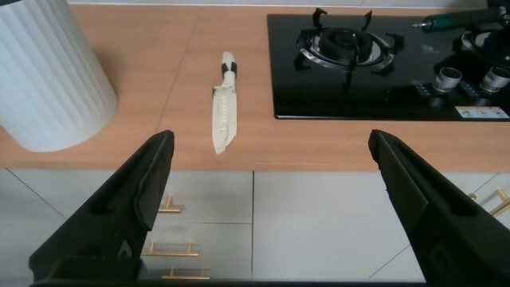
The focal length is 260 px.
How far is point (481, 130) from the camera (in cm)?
44.5
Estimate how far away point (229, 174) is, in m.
0.42
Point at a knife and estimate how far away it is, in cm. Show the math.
Pixel: (225, 104)
Endpoints: (213, 103), (237, 103)
Span in pixels = 237 - 213 = 24 px
Real span ≈ 4.2 cm
Depth = focal length × real span / span in pixels = 260 × 4.2 / 24 = 45.5 cm
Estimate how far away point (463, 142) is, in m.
0.43
